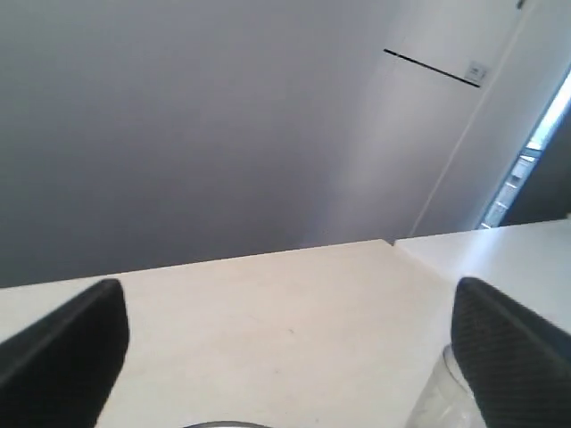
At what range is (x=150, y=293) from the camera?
21.94 inches

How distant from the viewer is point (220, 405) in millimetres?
436

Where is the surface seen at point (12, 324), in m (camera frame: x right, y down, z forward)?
(-0.272, 0.130, 0.445)

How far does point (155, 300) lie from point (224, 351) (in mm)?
112

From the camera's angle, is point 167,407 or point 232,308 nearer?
point 167,407

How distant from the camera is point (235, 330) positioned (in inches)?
21.39

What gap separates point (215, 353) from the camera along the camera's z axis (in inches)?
19.58

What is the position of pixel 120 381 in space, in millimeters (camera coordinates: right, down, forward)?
(-156, 179, 423)

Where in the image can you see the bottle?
[442,396]

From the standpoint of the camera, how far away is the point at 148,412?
40.2 centimetres

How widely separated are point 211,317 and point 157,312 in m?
0.067

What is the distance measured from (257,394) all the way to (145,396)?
0.114m

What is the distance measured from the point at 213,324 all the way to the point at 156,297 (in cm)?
8.0

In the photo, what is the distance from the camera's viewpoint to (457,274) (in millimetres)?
952

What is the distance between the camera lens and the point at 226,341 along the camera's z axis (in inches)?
20.47

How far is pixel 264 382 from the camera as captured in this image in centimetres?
48.2
